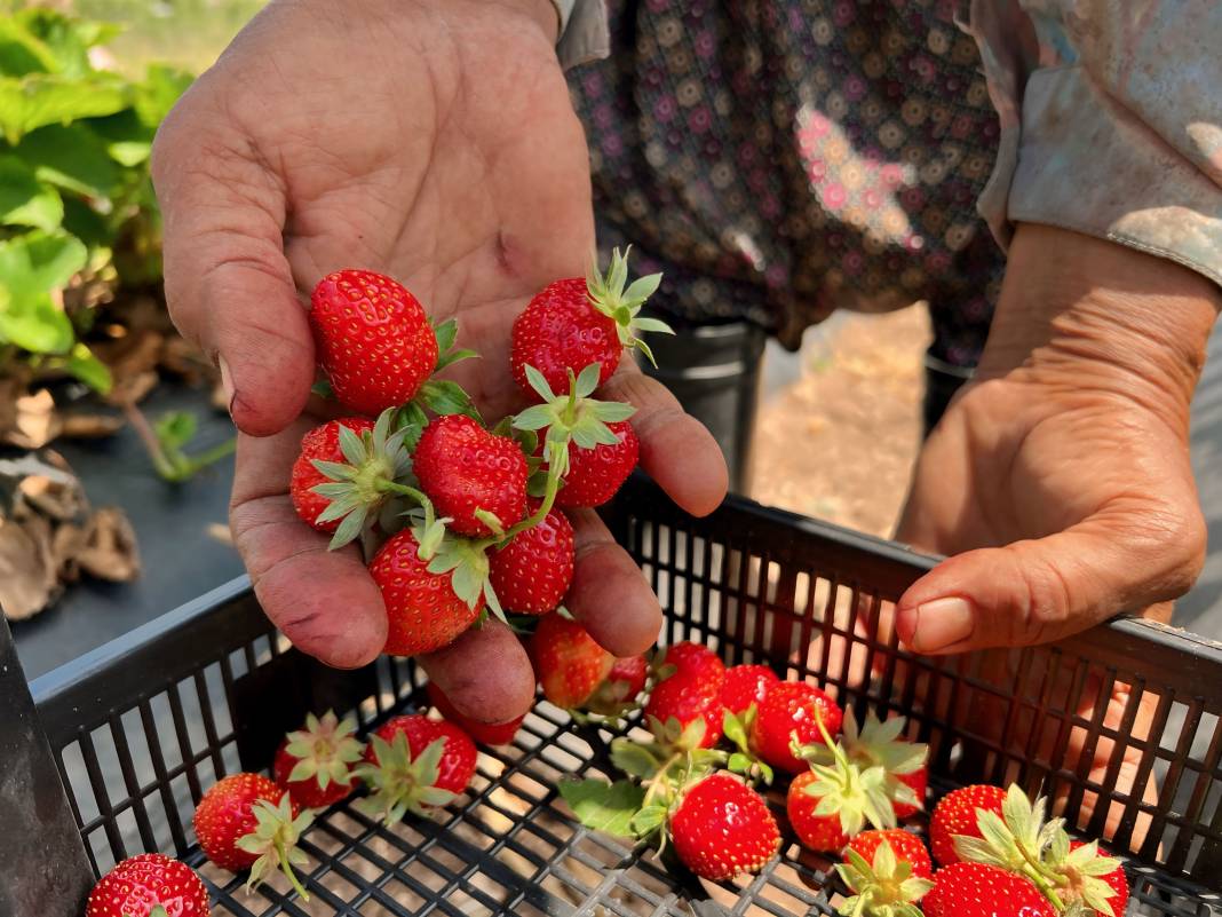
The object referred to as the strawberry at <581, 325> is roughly 4 centimetres long.
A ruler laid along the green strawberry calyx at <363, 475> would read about 3 centimetres.
